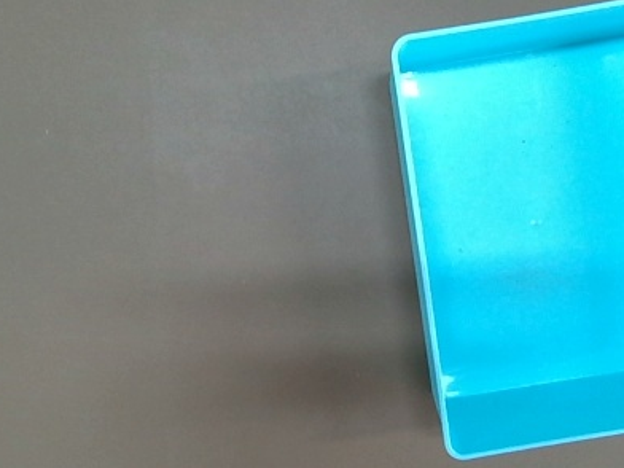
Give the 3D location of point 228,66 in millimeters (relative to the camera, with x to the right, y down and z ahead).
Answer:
(-72, -144, 539)

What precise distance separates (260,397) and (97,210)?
224mm

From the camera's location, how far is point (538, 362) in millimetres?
560

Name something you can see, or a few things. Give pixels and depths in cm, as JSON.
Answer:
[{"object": "box", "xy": [580, 212], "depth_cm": 54.7}]

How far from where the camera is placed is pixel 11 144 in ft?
1.795

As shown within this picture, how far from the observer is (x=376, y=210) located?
21.60 inches

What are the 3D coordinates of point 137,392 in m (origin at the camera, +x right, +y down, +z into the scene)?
(-0.162, 0.148, 0.566)

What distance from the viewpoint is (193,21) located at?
537 millimetres

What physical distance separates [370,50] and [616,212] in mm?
261

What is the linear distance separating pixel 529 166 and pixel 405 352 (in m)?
0.199

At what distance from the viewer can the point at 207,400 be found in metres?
0.566

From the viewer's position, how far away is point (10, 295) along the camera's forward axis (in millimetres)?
559

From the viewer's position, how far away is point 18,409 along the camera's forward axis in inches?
22.40

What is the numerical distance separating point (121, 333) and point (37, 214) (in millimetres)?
131

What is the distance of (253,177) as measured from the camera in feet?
1.796
